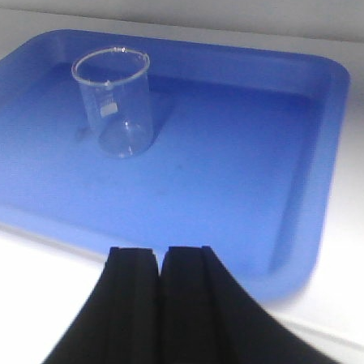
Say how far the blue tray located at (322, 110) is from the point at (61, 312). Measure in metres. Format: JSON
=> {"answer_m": 0.242}
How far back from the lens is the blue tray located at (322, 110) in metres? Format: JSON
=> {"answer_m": 0.323}
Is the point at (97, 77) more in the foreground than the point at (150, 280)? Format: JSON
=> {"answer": false}
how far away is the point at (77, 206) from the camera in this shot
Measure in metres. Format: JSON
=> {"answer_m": 0.287}
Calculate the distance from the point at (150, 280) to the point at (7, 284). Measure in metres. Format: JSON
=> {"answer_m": 0.186}
